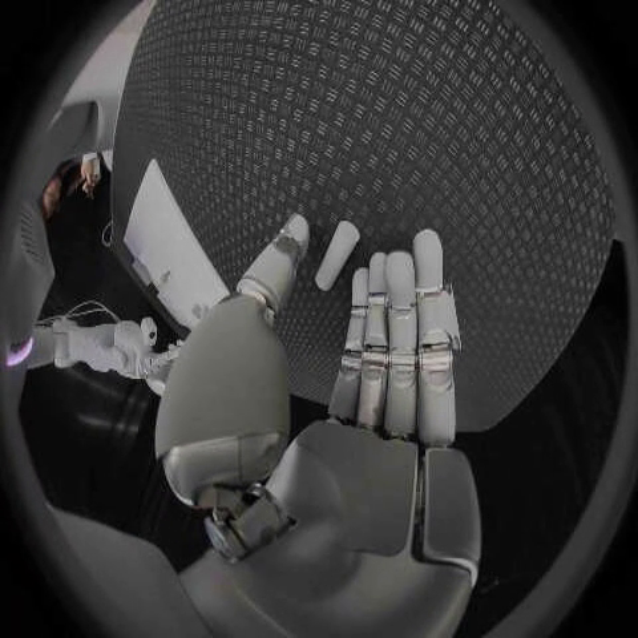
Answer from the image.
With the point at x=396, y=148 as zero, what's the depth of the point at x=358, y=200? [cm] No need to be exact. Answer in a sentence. The front-to-back separation from the point at x=396, y=148 back to the point at x=358, y=200 is 3 centimetres.
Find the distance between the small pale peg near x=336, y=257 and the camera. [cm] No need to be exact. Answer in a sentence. From the viewpoint of this photo, the small pale peg near x=336, y=257 is 13 centimetres away.
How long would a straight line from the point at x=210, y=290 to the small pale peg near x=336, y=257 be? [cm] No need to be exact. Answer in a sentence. The Euclidean distance from the point at x=210, y=290 to the small pale peg near x=336, y=257 measures 23 centimetres.
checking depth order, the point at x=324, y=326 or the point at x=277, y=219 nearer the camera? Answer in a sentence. In the depth comparison of the point at x=324, y=326 and the point at x=277, y=219, the closer one is the point at x=277, y=219.
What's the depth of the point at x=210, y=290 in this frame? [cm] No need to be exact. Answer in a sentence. The point at x=210, y=290 appears at a camera distance of 26 centimetres.
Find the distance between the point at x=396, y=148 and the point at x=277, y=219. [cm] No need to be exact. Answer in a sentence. The 3D distance between the point at x=396, y=148 and the point at x=277, y=219 comes to 10 centimetres.
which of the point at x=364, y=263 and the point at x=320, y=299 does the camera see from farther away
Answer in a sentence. Depth comparison of the point at x=364, y=263 and the point at x=320, y=299: the farther is the point at x=320, y=299.
